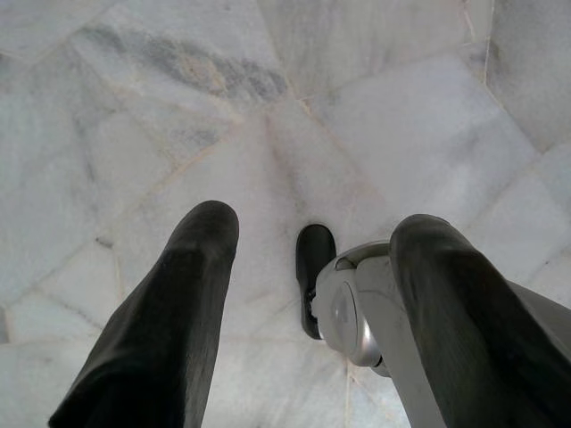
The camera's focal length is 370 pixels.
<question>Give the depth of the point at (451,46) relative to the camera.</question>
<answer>I'd estimate 67.5 centimeters.</answer>
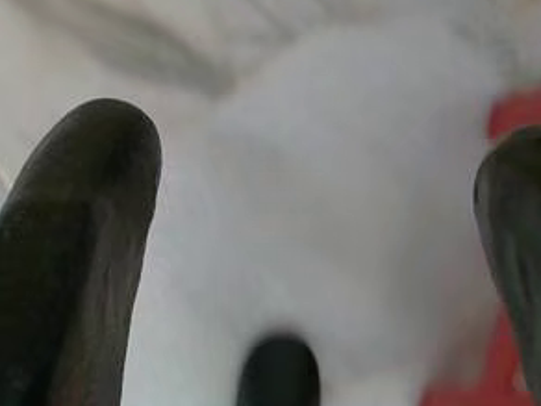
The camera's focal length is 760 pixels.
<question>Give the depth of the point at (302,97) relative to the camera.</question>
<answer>I'd estimate 68.9 centimeters.</answer>
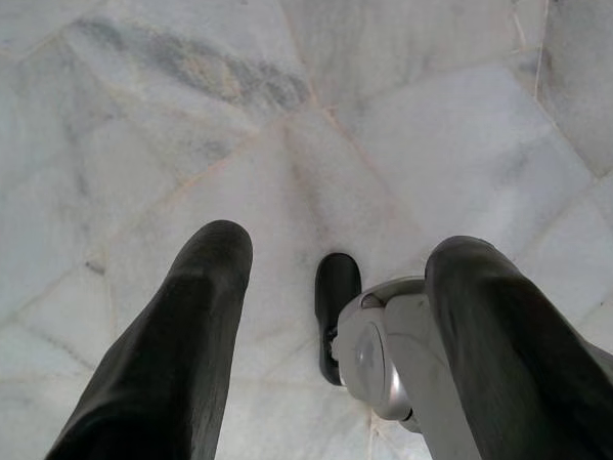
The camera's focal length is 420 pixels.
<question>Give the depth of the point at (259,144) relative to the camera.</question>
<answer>I'd estimate 65.1 centimeters.</answer>
